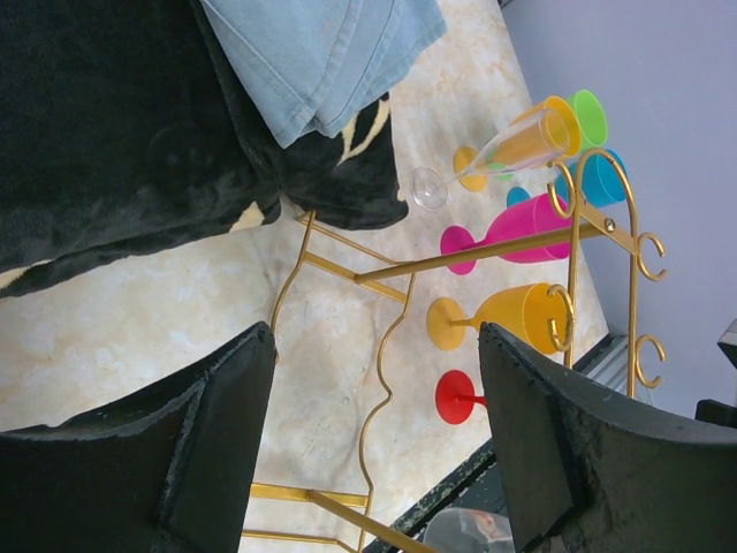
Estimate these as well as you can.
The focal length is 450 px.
The spot at column 74, row 369 sits 390 mm from the camera.
Out of the spot at column 332, row 348 and the spot at column 202, row 189, the one further from the camera is the spot at column 332, row 348.
The estimated distance from the spot at column 396, row 349 to the spot at column 645, row 287 is 572 mm.
The distance from the camera to the spot at column 396, row 349 is 588 mm.
Along the camera's viewing axis, the spot at column 597, row 410 is 77 mm out.
Of the spot at column 416, row 478 and the spot at column 645, row 287, the camera is farther from the spot at column 645, row 287.
The straight-line distance between the spot at column 332, row 348 and the spot at column 597, row 410 is 470 mm.
